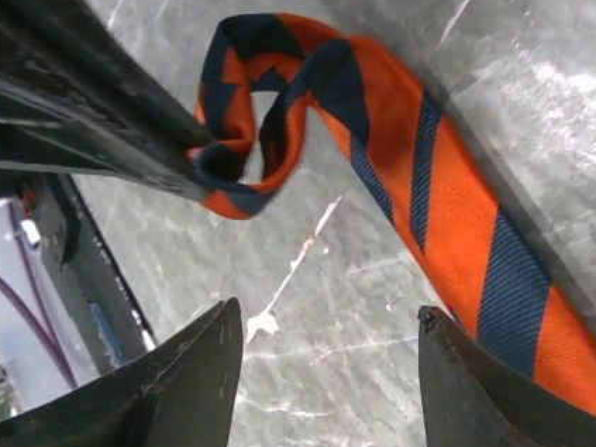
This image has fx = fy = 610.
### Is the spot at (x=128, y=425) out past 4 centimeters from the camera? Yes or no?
Yes

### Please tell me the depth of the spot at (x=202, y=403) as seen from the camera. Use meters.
0.110 meters

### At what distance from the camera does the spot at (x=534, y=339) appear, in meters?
0.161 meters

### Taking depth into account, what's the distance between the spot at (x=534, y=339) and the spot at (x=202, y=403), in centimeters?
9.6 centimeters

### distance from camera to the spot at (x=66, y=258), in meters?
0.497 meters

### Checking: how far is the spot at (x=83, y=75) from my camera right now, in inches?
5.9 inches

